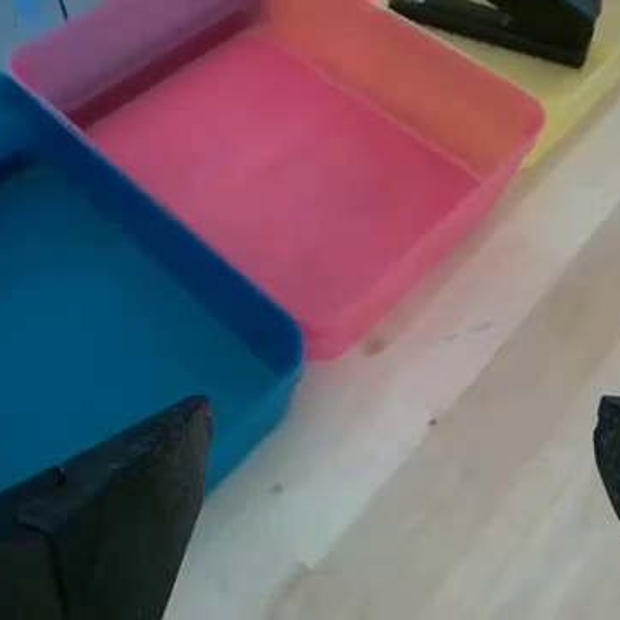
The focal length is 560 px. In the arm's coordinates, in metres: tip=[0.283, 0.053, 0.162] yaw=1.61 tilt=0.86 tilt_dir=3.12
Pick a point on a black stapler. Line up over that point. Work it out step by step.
Black stapler: pixel (543, 28)
Going straight down, the gripper lands at: (346, 538)
Gap right in the image ≈ 0.141 m
Gap up in the image ≈ 0.343 m
Image right, in the arm's axes = (cos(yaw), sin(yaw)) = (cos(1.61), sin(1.61)) = (-0.039, 0.999)
Image up, in the arm's axes = (-sin(yaw), cos(yaw)) = (-0.999, -0.039)
Move = gap right · image right + gap up · image up = 0.141 · (-0.039, 0.999) + 0.343 · (-0.999, -0.039) = (-0.348, 0.127) m
Target = tip + move = (0.283, 0.053) + (-0.348, 0.127) = (-0.065, 0.180) m
Distance to move = √((-0.348)² + 0.127²) = 0.370 m
Lined up before moving (within 0.02 m)? 0.370 ≥ 0.02, so no
